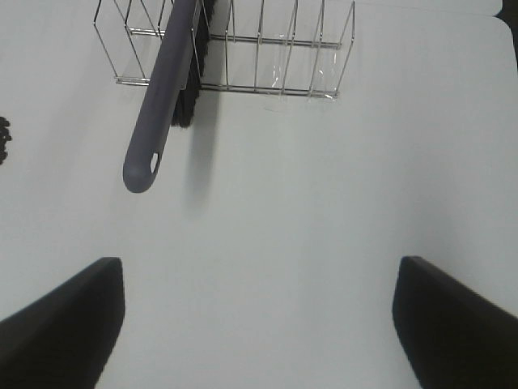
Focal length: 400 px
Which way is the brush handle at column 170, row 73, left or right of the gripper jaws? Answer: left
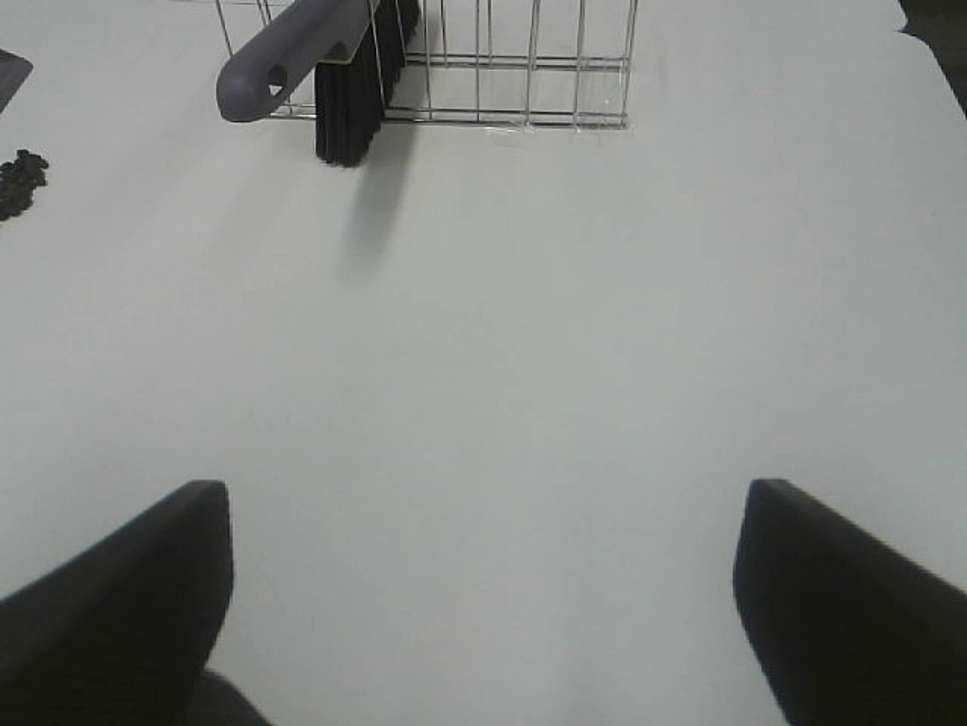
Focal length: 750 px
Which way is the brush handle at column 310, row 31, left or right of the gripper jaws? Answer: left
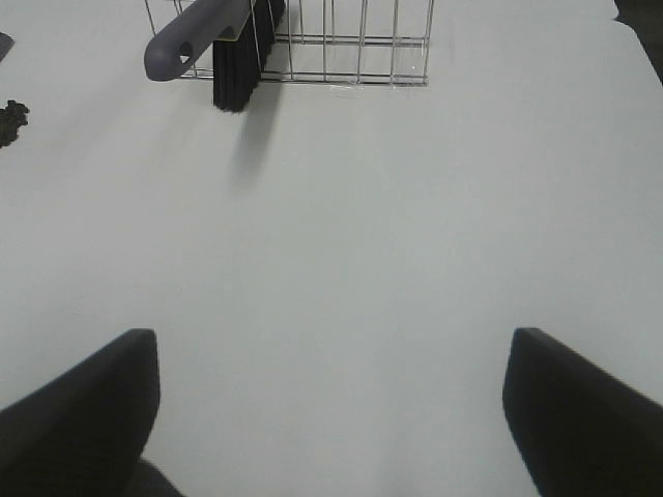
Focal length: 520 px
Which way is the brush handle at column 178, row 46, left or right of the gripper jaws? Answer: left
